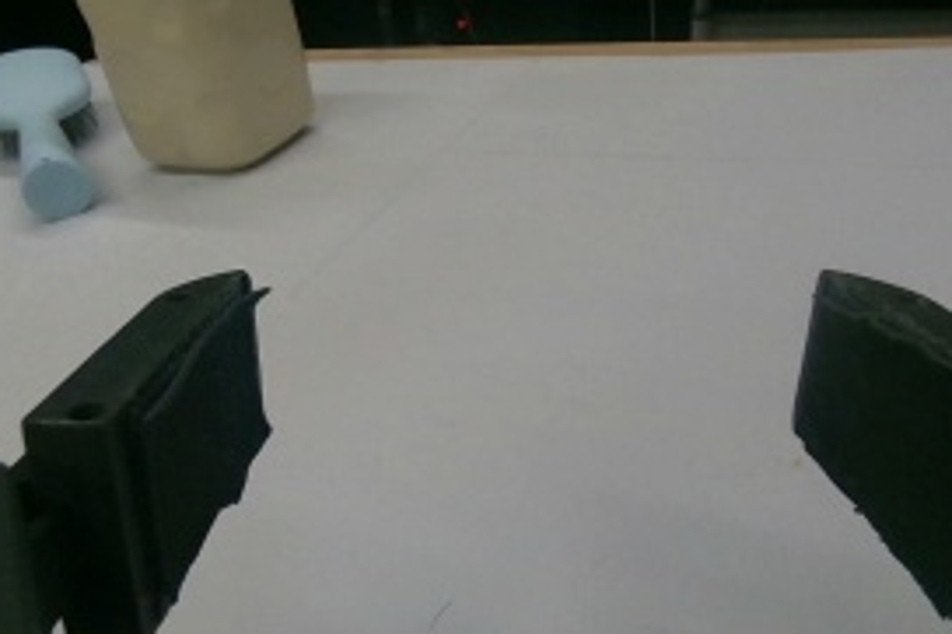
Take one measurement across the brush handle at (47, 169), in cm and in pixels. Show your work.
Real size ~ 2.7 cm
Opposite edges: (21, 185), (72, 155)
Size in pixels = sqrt((72 - 21)**2 + (185 - 155)**2) = 59 px
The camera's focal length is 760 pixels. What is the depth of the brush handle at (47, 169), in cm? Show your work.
Depth = focal length * real size / size in pixels = 760 * 2.7 / 59 = 34.8 cm
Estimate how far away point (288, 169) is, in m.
0.381
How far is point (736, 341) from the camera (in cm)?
22.2
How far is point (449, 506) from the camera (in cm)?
18.5
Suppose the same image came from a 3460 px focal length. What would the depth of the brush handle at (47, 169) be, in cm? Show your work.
Depth = focal length * real size / size in pixels = 3460 * 2.7 / 59 = 158.3 cm
